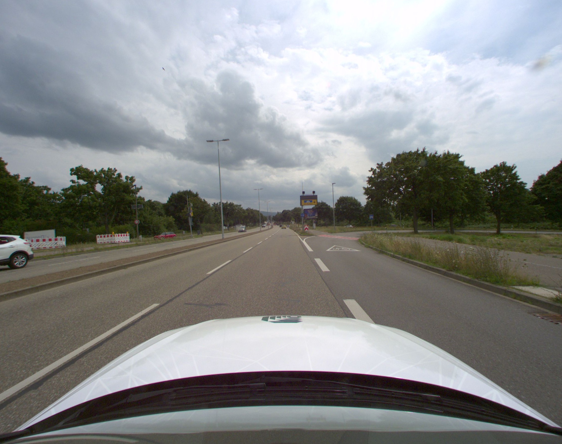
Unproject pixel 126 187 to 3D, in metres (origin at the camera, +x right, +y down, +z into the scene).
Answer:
(-24.33, -5.38, 38.06)

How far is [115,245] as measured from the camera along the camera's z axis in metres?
25.0

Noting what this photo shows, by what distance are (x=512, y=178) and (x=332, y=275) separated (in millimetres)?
57424

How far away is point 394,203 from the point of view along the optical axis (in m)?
34.0

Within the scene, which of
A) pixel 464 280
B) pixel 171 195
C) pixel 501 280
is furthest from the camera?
pixel 171 195

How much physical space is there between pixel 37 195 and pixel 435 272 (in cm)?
5958

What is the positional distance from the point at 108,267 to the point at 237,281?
5.24m

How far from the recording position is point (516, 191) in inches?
1640

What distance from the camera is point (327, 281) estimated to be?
6.39 m

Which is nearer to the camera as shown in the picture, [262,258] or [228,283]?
[228,283]

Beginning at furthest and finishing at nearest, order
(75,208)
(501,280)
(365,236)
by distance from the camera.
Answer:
(75,208), (365,236), (501,280)

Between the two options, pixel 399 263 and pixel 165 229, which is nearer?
pixel 399 263

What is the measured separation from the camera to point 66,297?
5345 mm

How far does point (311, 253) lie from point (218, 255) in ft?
15.9

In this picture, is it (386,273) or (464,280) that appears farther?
(386,273)

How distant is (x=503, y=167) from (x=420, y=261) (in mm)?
51107

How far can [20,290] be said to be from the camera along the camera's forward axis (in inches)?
213

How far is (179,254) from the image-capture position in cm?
1324

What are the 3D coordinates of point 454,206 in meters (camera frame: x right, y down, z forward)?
(25.01, -2.16, 35.39)

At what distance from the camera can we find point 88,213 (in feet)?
116

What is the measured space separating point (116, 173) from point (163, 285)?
40.8 m

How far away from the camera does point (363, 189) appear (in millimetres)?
43303

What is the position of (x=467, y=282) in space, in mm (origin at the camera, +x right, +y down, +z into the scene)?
(4745, 1513, 6213)
